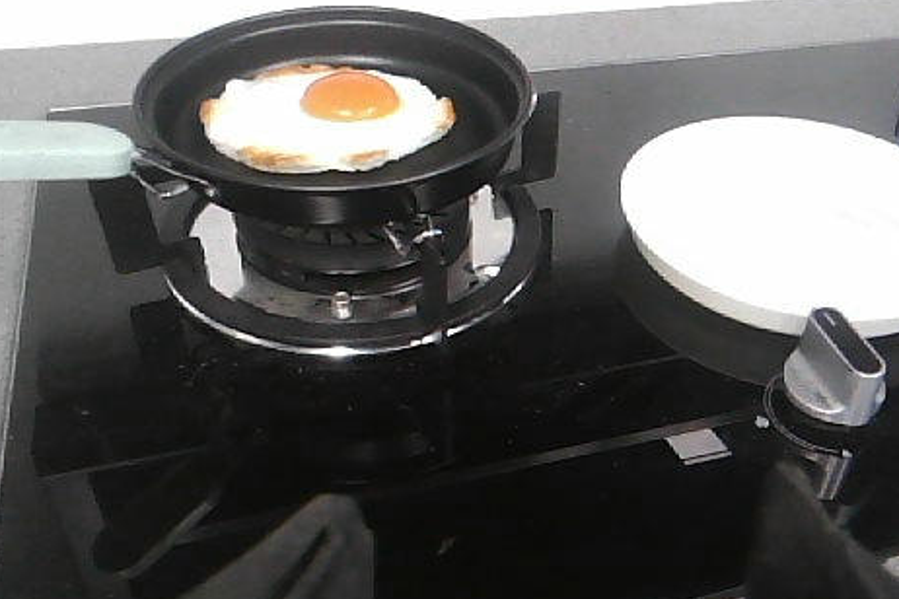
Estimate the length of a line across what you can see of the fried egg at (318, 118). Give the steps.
True size ≈ 10.7 cm
Endpoints: (201, 118), (454, 118)
Apparent size = 454 − 201 = 253 px
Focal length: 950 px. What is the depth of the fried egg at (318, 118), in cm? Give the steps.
Distance from the camera = focal length × true size / apparent size = 950 × 10.7 / 253 = 40.2 cm
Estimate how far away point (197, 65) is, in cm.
43.1
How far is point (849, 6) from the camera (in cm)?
77.1
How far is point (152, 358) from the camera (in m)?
0.399
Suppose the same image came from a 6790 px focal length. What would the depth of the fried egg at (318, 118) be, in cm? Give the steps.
Distance from the camera = focal length × true size / apparent size = 6790 × 10.7 / 253 = 287.2 cm
